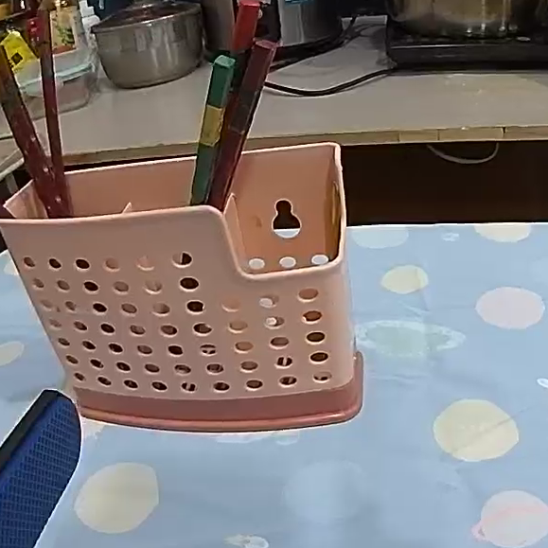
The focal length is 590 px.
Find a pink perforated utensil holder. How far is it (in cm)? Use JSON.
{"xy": [200, 317], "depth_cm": 29.4}
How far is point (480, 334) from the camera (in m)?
0.377
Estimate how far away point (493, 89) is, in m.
0.720
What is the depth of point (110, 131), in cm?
73.9
